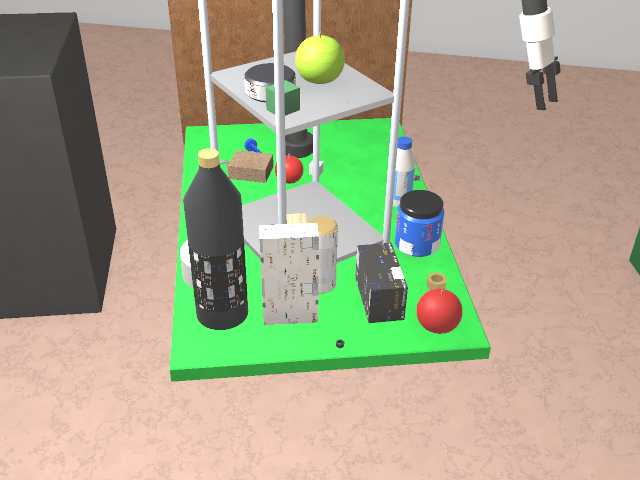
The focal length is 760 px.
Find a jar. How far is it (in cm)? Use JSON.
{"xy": [419, 223], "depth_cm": 137.3}
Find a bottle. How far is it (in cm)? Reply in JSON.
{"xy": [404, 169], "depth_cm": 150.5}
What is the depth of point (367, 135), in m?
1.80
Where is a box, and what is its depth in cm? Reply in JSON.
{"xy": [381, 283], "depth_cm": 124.8}
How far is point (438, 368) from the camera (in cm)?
236.8
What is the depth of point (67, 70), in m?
2.25
